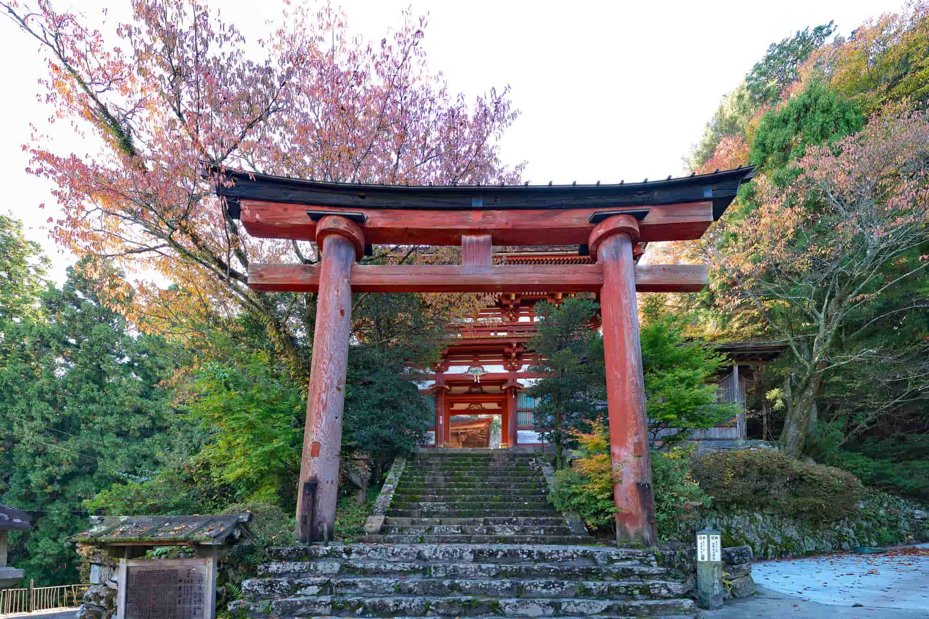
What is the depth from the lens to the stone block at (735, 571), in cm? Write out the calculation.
Opposite edges: (723, 572), (751, 571)
Real size parallel to the image plane ≈ 38.3 cm
Size in pixels = √((751 - 723)² + (572 - 571)²) = 28 px
Focal length ≈ 520 px
Distance from the camera = focal length × real size / size in pixels = 520 × 38.3 / 28 = 711.3 cm
